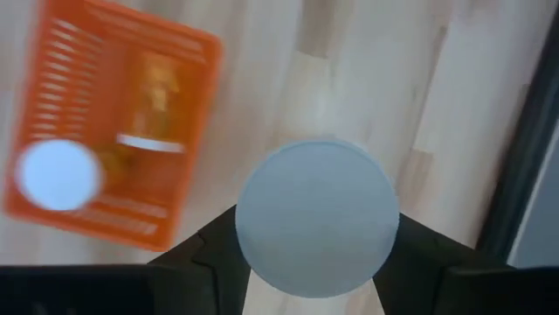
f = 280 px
Judge whether the surface at (506, 300) lies more than 8 centimetres away from the camera. Answer yes or no.
Answer:
no
Could you estimate how far the surface at (199, 226) is from the camera?
Answer:
~25.7 centimetres
depth from camera for the surface at (321, 87)
Answer:
~24.8 centimetres
Compared with the surface at (26, 260), is the surface at (22, 126) closer to the camera? Answer yes or no.
Answer:
yes
How far is the surface at (306, 149) from me, looking through this camera?
Answer:
~7.8 centimetres
How far from the camera would you say the surface at (380, 18) is?
Answer:
~24.4 centimetres
